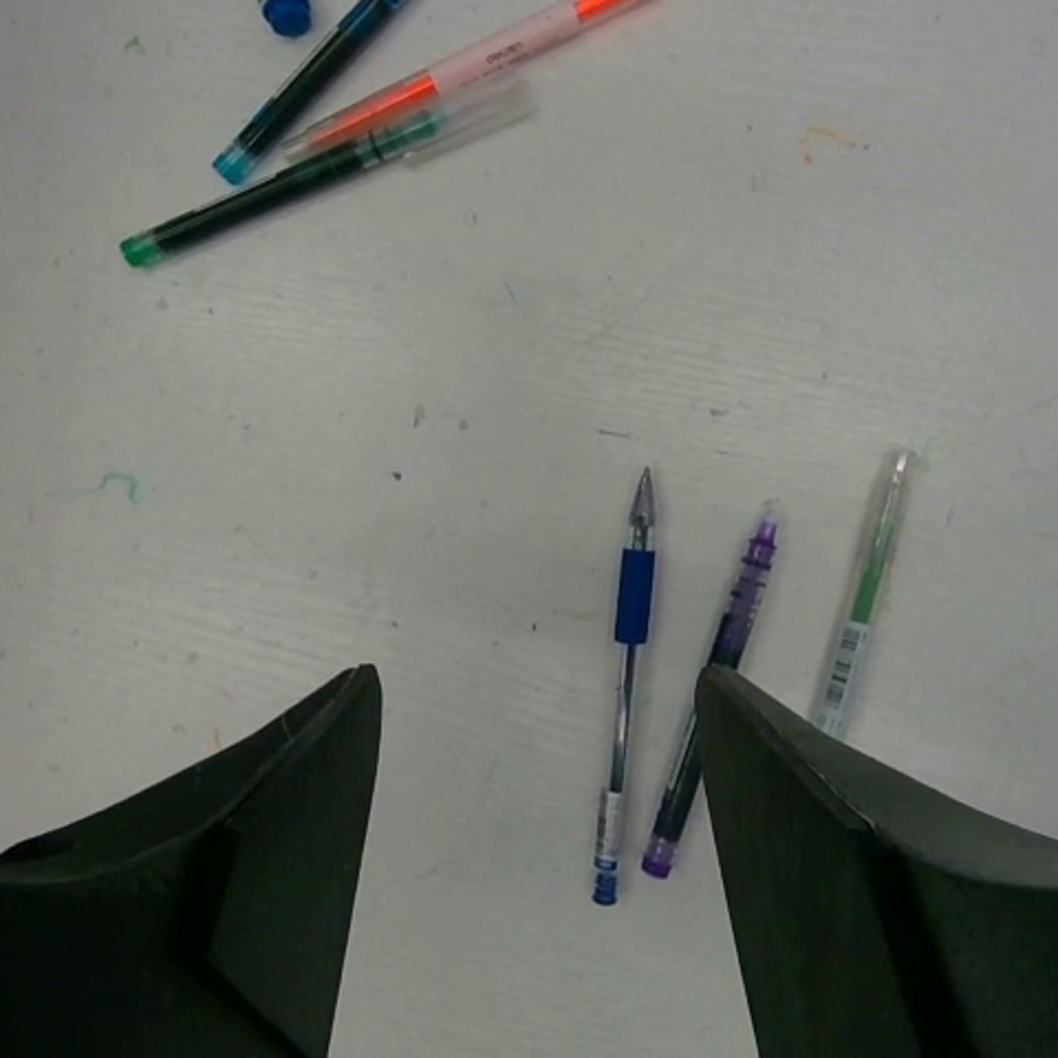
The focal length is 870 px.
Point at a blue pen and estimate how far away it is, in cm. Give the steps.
Position in the image: (638, 563)
Opposite edges: (607, 905), (646, 468)
Apparent size = sqrt((646 - 607)^2 + (905 - 468)^2) = 439 px
Real size: about 13.8 cm
Distance = focal length * real size / apparent size = 870 * 13.8 / 439 = 27.3 cm
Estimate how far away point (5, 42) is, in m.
0.29
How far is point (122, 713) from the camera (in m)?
0.30
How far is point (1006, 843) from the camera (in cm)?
7.5
